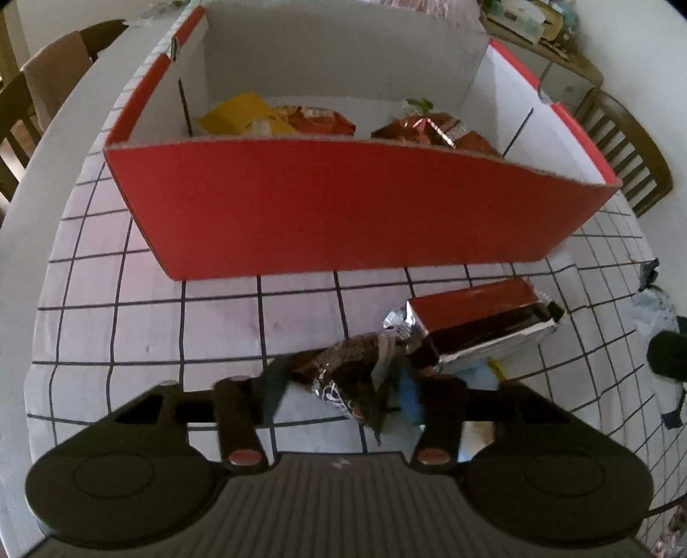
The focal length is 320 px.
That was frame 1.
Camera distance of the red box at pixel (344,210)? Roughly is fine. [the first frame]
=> About 137 mm
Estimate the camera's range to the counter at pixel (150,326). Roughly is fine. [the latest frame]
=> About 164 mm
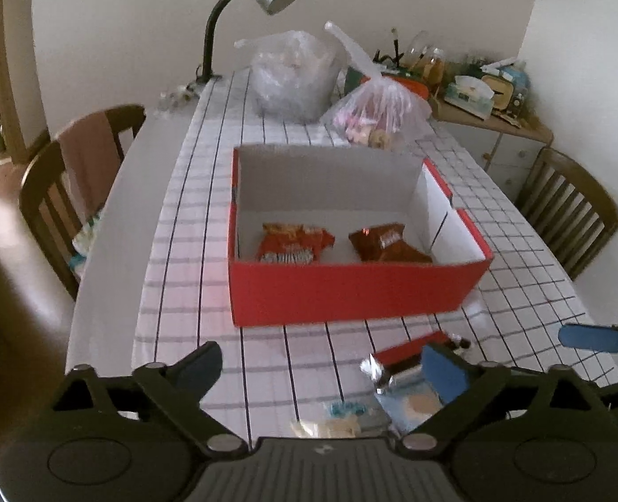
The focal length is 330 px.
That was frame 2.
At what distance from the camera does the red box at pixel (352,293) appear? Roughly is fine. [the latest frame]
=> About 323 mm
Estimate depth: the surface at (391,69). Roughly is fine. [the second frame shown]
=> About 706 mm
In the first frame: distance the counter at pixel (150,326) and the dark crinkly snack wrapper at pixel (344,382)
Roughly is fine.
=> About 117 mm
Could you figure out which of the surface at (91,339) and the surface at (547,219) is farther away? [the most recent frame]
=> The surface at (547,219)
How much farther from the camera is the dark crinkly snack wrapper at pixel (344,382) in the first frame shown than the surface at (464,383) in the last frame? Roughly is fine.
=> 45 mm
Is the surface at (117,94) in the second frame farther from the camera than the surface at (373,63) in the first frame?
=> Yes
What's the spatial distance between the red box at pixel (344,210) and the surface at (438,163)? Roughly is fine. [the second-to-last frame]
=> About 46 mm
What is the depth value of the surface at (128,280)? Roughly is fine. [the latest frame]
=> About 373 mm
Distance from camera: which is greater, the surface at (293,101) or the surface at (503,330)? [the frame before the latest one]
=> The surface at (293,101)
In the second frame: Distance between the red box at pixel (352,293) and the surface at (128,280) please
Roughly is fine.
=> About 274 mm
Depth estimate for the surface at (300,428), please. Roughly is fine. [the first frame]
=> About 156 mm
